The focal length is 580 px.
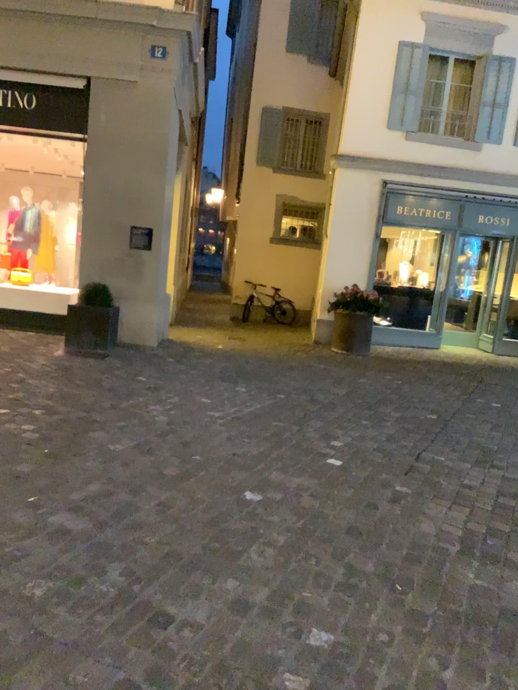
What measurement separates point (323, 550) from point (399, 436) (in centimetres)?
204

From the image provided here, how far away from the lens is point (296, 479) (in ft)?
11.1

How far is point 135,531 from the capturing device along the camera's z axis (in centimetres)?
259

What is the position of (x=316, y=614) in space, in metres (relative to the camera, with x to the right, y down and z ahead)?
(0.21, 1.03, 2.13)

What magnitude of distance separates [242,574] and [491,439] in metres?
2.96

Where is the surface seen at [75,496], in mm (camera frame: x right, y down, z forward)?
(-914, 795, 2883)

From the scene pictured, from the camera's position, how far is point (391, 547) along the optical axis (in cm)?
268

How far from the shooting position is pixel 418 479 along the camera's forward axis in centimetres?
357

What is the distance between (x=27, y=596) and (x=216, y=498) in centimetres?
112

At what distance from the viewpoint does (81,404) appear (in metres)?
4.38

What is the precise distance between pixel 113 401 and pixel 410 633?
3.02 m

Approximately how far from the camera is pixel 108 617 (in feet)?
6.57

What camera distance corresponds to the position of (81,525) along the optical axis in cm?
259

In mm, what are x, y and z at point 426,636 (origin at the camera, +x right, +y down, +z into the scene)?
(605, 1075, 2070)

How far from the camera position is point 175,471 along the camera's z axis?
130 inches

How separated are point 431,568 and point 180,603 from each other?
3.69 feet

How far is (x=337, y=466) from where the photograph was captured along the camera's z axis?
3674mm
